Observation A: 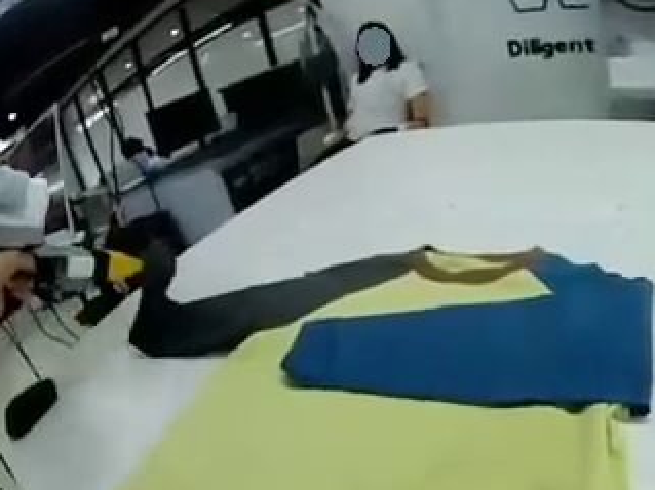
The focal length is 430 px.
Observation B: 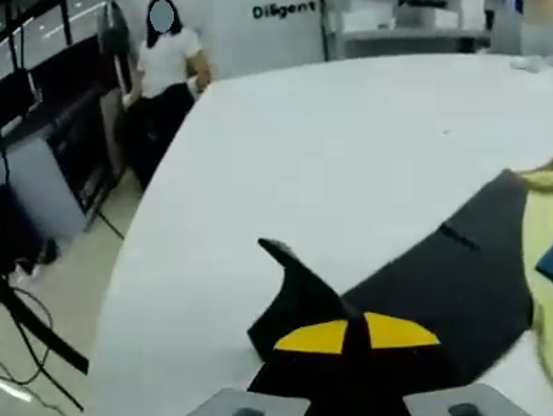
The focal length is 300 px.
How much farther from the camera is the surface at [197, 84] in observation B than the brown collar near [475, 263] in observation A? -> 1.247 m.
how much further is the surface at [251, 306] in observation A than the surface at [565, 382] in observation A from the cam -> 0.245 m.
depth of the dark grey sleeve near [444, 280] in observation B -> 0.215 m.
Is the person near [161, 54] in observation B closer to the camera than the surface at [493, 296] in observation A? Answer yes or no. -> No.
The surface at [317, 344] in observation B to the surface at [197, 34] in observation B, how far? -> 2.142 m.
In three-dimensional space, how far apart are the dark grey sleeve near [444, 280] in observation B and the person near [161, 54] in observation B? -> 2.050 m.
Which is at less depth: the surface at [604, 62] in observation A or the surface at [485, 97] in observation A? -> The surface at [604, 62] in observation A.
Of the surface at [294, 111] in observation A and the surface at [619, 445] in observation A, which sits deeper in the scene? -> The surface at [294, 111] in observation A.
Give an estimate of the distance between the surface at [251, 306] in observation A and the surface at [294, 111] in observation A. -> 2.825 m.
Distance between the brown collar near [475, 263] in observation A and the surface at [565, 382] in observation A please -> 0.188 m.
